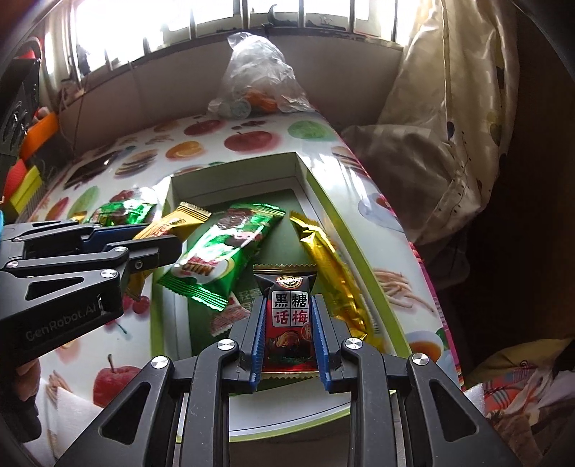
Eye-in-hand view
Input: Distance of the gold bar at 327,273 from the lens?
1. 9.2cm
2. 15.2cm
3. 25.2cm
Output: 2
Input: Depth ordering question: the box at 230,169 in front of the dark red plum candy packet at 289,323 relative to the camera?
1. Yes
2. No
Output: 2
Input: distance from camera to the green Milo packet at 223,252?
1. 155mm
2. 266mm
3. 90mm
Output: 1
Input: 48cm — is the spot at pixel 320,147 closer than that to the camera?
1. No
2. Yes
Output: 2
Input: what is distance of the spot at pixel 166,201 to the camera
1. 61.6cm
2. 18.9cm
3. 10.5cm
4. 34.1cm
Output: 2
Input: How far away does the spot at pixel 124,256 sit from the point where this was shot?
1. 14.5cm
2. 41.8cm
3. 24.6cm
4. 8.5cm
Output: 4
